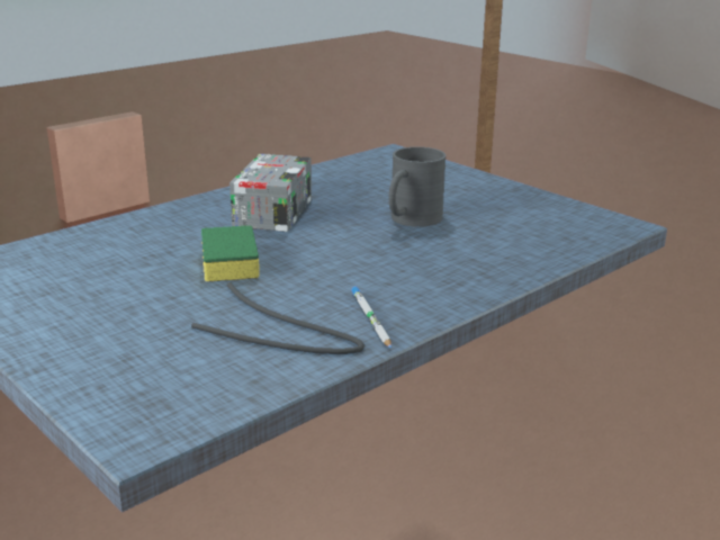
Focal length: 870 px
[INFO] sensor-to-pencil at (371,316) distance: 93.3 centimetres
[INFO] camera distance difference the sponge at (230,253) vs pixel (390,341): 13.5 centimetres
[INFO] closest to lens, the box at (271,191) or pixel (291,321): Pixel (291,321)
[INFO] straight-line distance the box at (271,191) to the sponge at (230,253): 15.5 centimetres
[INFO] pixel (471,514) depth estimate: 180.4 centimetres
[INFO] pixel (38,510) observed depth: 180.5 centimetres
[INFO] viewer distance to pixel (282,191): 114.9 centimetres
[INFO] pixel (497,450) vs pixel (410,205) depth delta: 82.4 centimetres
